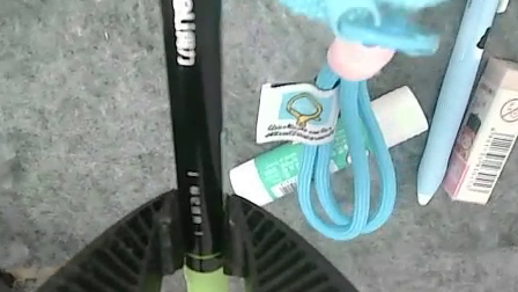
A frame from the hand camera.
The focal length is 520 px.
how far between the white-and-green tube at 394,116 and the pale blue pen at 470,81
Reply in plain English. About 3 cm, straight-line.
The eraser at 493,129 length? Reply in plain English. It measures roughly 6 cm.
